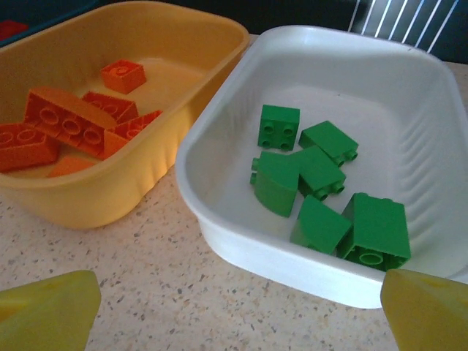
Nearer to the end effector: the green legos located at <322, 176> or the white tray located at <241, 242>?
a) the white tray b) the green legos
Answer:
a
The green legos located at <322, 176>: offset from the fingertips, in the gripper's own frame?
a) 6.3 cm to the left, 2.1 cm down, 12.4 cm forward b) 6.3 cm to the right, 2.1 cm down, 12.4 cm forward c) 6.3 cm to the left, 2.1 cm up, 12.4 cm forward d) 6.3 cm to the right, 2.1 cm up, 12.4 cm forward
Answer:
b
